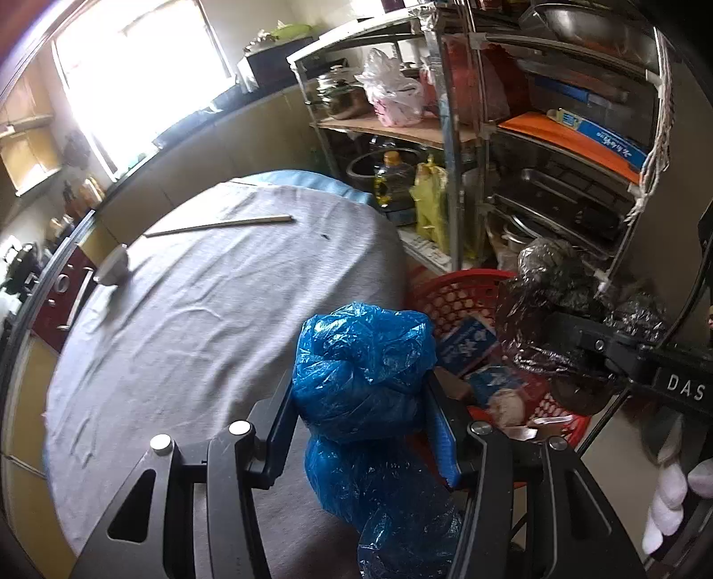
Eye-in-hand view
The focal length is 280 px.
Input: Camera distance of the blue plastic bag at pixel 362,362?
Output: From where the picture was taken, the blue plastic bag at pixel 362,362 is about 99 millimetres away.
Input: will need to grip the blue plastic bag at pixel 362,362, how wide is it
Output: From the image, the width of the blue plastic bag at pixel 362,362 is estimated at 50 millimetres.
